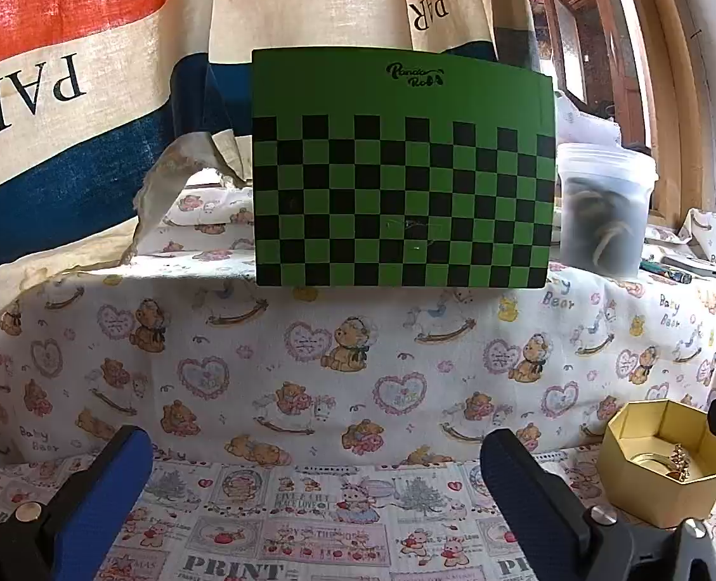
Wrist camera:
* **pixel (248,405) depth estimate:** 24.6 centimeters
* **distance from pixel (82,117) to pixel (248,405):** 22.6 centimeters
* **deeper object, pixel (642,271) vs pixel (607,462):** pixel (642,271)
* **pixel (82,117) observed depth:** 18.8 centimeters
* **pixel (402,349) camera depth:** 24.8 centimeters
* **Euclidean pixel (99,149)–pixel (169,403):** 18.2 centimeters
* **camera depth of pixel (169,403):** 24.1 centimeters
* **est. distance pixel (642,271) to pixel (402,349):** 26.6 centimeters
